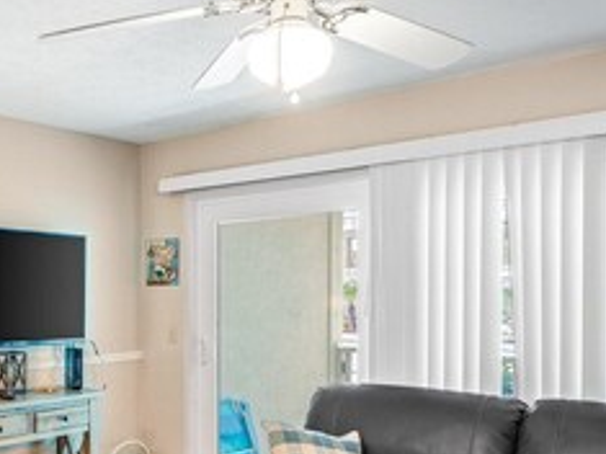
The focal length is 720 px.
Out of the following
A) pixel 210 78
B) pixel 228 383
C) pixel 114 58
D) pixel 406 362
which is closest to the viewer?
pixel 210 78

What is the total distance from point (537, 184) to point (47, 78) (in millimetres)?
2258

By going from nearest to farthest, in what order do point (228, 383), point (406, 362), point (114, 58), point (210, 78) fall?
1. point (210, 78)
2. point (114, 58)
3. point (406, 362)
4. point (228, 383)

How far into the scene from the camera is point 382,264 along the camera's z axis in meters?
3.82

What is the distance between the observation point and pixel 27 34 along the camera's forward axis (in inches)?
108

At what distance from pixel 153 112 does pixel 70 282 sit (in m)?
1.10

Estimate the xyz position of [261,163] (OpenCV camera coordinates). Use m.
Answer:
(-0.27, -0.35, 4.27)

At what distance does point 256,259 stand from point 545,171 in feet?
5.48

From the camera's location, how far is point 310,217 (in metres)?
4.23

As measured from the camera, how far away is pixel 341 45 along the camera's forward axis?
314 cm

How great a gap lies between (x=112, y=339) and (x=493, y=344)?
234 cm

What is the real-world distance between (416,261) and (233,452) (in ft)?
5.50

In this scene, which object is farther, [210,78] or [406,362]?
[406,362]

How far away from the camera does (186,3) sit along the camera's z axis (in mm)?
2618

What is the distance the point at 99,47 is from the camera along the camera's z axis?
9.72ft

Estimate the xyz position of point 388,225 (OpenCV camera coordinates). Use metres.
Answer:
(0.39, 0.01, 3.82)

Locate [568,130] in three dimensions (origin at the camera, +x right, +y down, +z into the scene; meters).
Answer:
(1.06, -0.38, 3.38)

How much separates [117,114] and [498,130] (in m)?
1.97

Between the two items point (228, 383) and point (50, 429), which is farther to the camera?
point (228, 383)

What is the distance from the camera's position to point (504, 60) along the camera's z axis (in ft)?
11.7

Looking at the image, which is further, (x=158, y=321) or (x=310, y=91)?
(x=158, y=321)

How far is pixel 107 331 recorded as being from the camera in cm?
451

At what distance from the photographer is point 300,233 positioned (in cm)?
426
